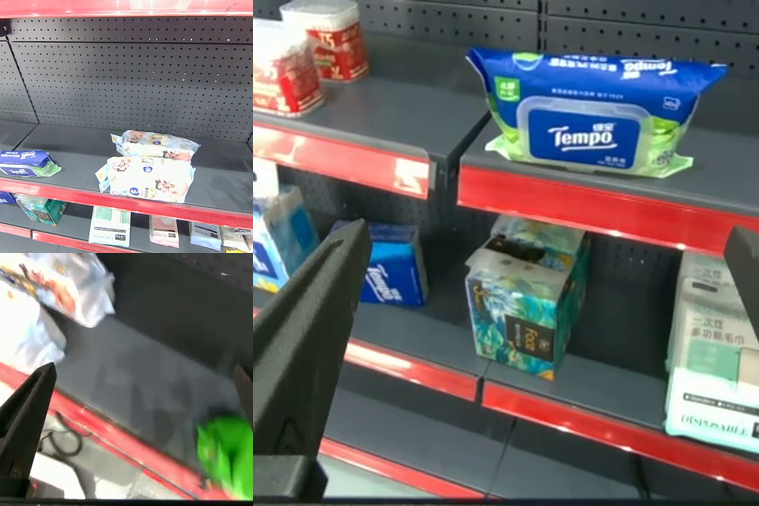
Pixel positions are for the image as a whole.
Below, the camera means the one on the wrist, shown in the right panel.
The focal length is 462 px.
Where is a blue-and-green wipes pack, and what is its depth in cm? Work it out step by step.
Location: (595, 120)
Edges: (587, 169), (597, 57)
Apparent size = √((597 - 587)² + (169 - 57)²) = 112 px
Real size ≈ 9.2 cm
Depth = focal length × real size / apparent size = 462 × 9.2 / 112 = 37.9 cm
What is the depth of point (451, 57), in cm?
62.0
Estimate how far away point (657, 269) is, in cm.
80.5
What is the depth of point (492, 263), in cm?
59.5
